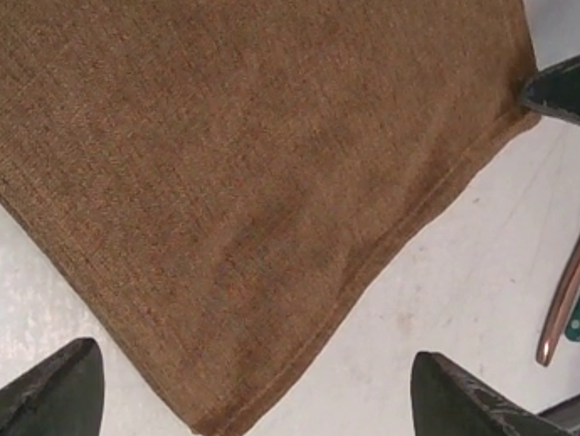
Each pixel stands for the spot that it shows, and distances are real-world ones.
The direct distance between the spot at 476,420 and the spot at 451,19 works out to 24.9 cm.
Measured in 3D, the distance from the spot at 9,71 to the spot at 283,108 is 10.5 cm.
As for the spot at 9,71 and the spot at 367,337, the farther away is the spot at 367,337.
